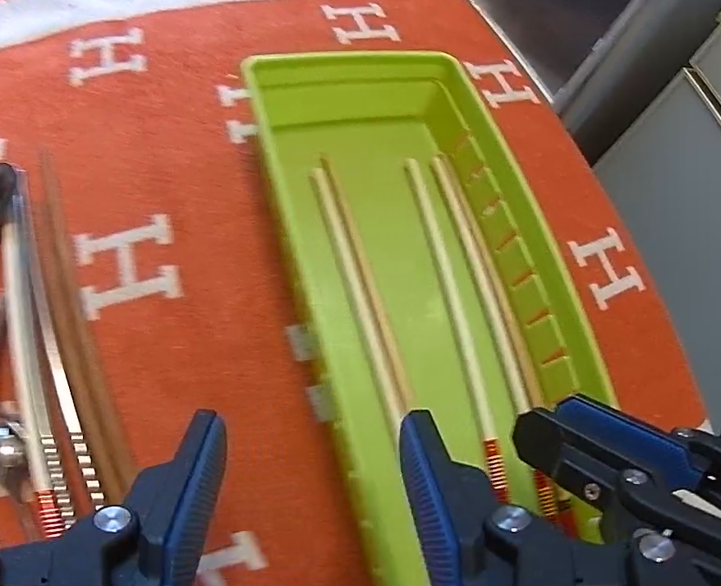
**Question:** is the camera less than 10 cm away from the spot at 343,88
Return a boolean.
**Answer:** false

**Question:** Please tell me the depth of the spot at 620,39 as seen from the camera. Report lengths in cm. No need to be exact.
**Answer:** 55 cm from the camera.

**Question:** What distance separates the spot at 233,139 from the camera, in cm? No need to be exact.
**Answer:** Approximately 26 cm.

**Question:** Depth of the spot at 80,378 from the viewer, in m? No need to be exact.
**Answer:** 0.19 m.

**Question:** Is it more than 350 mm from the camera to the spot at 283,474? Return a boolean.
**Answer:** false

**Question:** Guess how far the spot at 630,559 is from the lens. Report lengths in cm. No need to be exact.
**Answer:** 7 cm or so.

